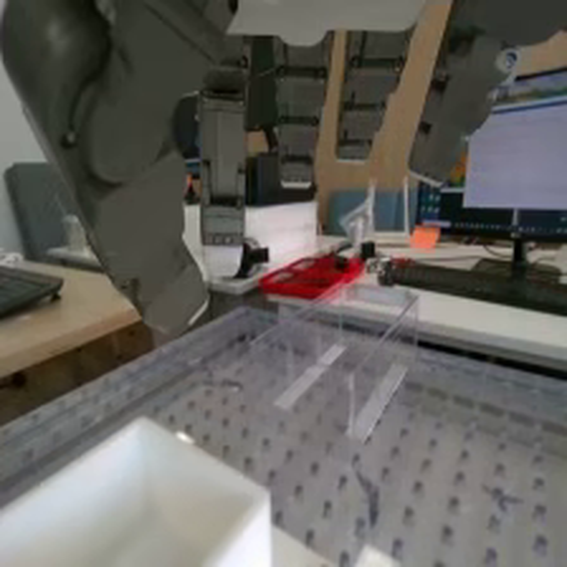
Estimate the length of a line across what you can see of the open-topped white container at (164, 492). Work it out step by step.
Real size: about 12.4 cm
Edges: (26, 492), (267, 492)
Apparent size = 267 - 26 = 241 px
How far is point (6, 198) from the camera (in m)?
2.024
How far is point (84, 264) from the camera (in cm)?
120.1
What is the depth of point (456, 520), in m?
0.230
